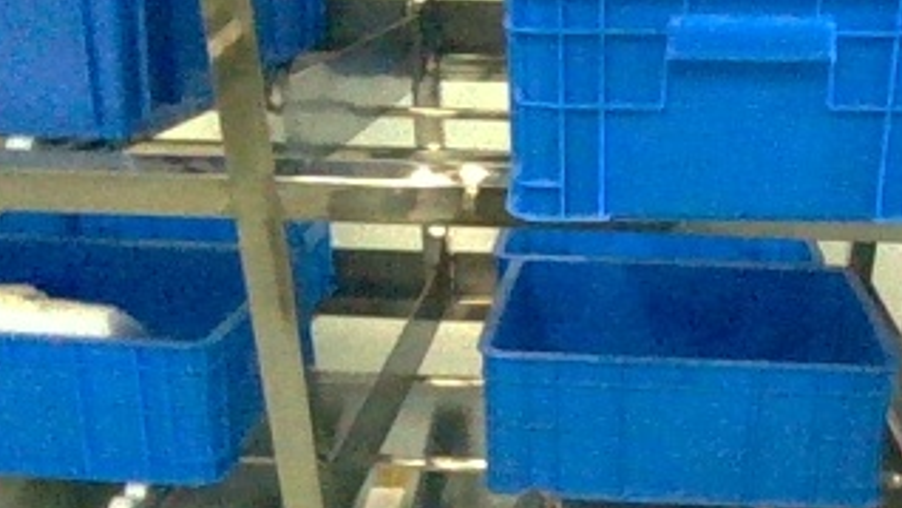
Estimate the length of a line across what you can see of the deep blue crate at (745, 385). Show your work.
Physical span: about 40.4 cm
Edge pixels: (485, 377), (893, 391)
Span in pixels = sqrt((893 - 485)^2 + (391 - 377)^2) = 408 px
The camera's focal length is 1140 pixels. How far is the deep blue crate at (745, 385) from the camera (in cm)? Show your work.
Distance = focal length * physical span / span in pixels = 1140 * 40.4 / 408 = 112.9 cm
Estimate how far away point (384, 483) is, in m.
1.40
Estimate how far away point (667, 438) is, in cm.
115.7
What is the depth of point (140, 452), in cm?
118.8
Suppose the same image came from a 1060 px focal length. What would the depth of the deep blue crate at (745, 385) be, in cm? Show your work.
Distance = focal length * physical span / span in pixels = 1060 * 40.4 / 408 = 105.0 cm
